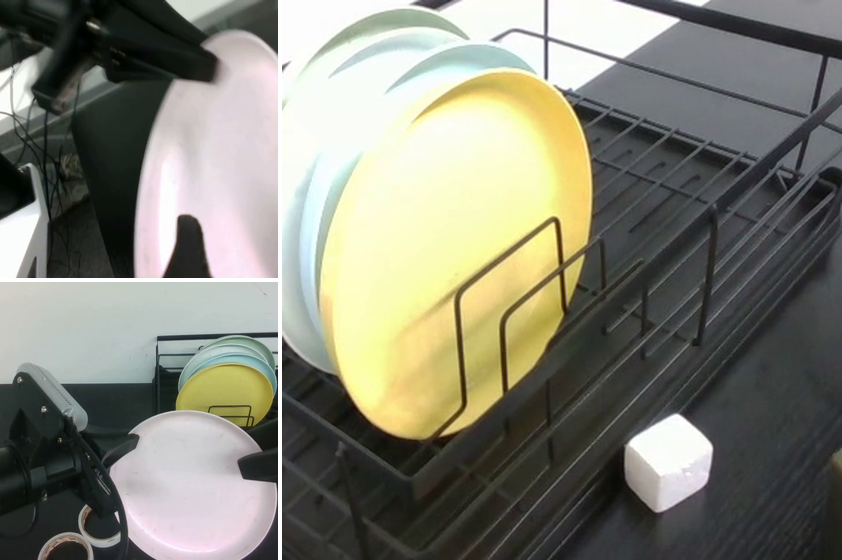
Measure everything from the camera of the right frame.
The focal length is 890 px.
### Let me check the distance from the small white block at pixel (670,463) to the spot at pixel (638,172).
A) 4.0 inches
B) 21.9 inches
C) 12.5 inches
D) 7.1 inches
C

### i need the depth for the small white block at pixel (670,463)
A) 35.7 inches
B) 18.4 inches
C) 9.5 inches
B

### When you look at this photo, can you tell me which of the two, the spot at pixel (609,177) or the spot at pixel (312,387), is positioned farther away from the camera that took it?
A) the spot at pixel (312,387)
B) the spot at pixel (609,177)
B

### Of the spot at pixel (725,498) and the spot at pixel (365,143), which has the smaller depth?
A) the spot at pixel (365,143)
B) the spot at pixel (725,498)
A

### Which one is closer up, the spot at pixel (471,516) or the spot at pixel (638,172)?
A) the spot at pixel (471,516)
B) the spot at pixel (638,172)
A

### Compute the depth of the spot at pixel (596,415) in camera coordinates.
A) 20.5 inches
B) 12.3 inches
A

